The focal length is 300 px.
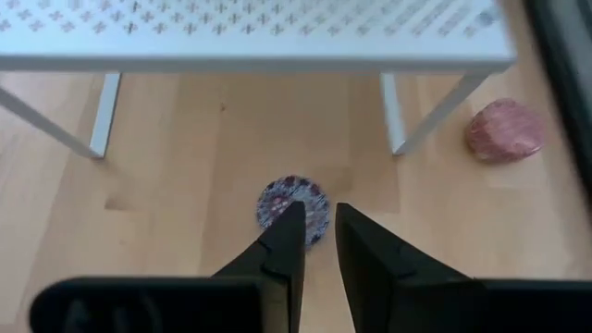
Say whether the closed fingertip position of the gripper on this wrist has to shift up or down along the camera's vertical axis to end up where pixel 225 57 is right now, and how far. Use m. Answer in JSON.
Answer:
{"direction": "up", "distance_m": 0.076}

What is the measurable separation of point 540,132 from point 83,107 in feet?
1.521

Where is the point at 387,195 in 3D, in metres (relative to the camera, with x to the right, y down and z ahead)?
(0.093, 0.029, 0.299)

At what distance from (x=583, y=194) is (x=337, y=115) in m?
0.269

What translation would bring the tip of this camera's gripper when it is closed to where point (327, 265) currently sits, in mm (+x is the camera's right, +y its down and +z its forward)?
(20, 72, 165)

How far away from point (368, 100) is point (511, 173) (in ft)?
0.556

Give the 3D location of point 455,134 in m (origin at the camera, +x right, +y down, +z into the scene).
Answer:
(0.177, -0.035, 0.327)

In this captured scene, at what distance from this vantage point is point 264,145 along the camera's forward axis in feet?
1.021

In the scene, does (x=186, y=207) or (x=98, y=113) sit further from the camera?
(x=98, y=113)

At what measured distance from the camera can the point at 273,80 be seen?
339 mm

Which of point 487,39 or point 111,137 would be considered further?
point 111,137

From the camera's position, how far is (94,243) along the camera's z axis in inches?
10.58

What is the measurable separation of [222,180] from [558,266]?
13.08 inches

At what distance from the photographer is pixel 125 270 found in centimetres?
26.3

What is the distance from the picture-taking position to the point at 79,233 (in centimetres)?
27.1

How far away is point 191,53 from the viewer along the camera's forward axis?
15.9 cm

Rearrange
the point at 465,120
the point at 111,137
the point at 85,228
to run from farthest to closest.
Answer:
the point at 465,120 → the point at 111,137 → the point at 85,228

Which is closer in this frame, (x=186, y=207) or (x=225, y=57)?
(x=225, y=57)

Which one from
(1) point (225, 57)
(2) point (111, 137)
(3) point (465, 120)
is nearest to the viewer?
(1) point (225, 57)

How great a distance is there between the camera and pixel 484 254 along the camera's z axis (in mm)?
284

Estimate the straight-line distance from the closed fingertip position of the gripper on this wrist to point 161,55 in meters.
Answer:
0.121

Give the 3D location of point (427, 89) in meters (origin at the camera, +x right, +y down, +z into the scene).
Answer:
(0.155, -0.090, 0.348)

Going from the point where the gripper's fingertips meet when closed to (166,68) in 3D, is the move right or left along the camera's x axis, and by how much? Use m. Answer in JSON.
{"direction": "left", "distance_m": 0.081}

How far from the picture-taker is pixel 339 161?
309mm

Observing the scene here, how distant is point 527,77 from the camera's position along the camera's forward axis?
0.360 meters

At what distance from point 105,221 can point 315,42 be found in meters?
0.247

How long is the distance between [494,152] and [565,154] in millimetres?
106
